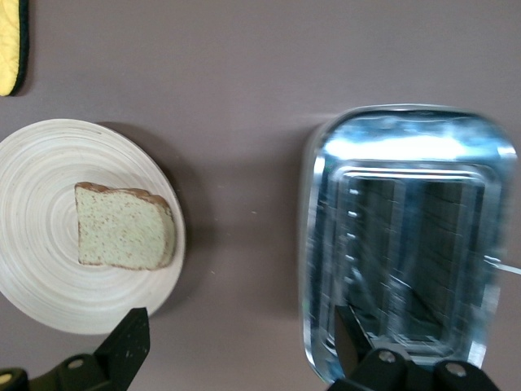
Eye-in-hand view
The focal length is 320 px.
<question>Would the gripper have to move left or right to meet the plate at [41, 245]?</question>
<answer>left</answer>
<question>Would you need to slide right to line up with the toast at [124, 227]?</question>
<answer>no</answer>
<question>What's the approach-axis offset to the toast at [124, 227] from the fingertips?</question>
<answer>10.3 in</answer>
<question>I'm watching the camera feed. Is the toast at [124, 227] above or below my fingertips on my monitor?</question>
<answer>above</answer>
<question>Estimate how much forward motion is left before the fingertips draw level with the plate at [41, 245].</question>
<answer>11.8 in</answer>
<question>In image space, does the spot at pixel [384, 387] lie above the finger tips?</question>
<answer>no</answer>
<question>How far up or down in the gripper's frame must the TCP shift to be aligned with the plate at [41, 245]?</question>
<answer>down 1.9 in</answer>
